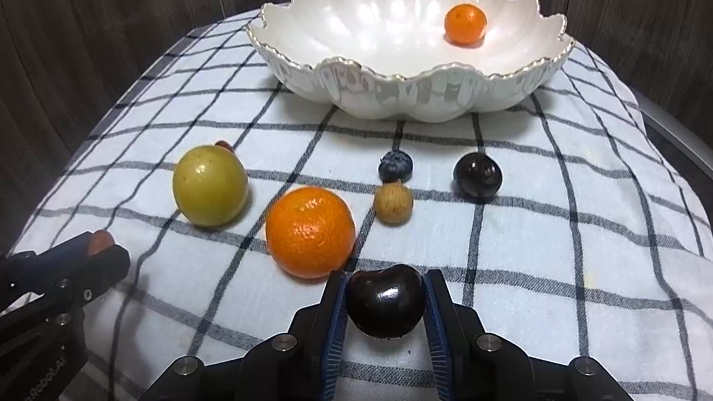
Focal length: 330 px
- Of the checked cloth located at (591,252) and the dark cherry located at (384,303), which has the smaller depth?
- the dark cherry
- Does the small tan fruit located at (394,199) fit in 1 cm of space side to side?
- no
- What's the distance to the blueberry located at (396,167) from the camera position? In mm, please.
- 201 mm
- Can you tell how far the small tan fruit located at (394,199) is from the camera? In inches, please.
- 6.9 in
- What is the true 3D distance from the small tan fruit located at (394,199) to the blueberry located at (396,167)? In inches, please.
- 1.3 in
